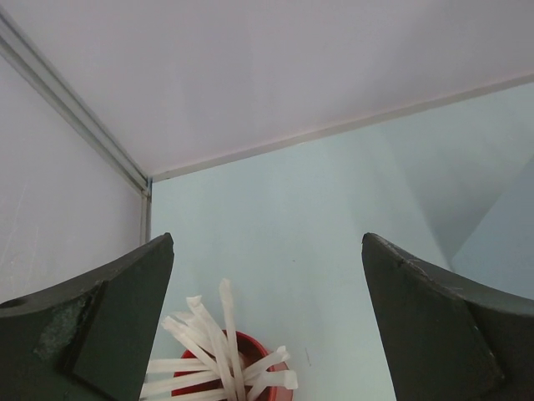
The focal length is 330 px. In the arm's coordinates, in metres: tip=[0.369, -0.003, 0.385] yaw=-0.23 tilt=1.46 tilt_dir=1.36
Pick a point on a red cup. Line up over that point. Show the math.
Red cup: at (253, 351)
Where the gripper would land: (324, 358)
Error right in the picture: about -0.068 m
Error up in the picture: about -0.008 m (measured parallel to the ground, though from here the point appears above the landing spot)
Picture right, in the arm's axes = (cos(yaw), sin(yaw)) = (cos(-0.23), sin(-0.23)) = (0.974, -0.228)
Picture up, in the arm's axes = (-sin(yaw), cos(yaw)) = (0.228, 0.974)
Move = error right * picture right + error up * picture up = -0.068 * (0.974, -0.228) + (-0.008) * (0.228, 0.974) = (-0.068, 0.008) m
New position = tip + move = (0.369, -0.003) + (-0.068, 0.008) = (0.301, 0.005) m
Distance to move = sqrt((-0.068)^2 + 0.008^2) = 0.068 m
Already lined up (within 0.02 m)? 0.068 >= 0.02, so no
